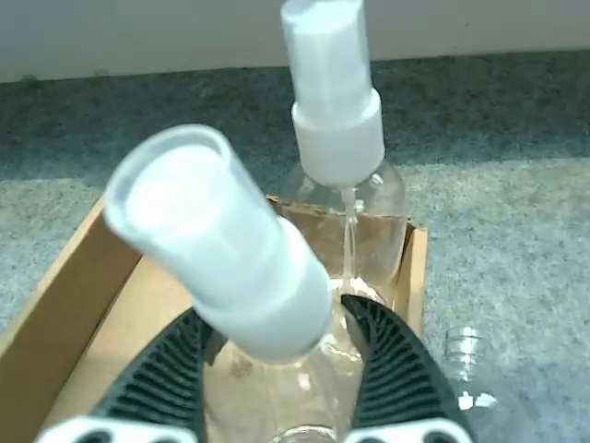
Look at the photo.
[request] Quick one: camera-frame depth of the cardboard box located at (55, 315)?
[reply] 179 mm
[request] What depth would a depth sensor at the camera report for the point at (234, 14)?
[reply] 300 mm
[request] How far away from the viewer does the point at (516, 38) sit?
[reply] 305 mm
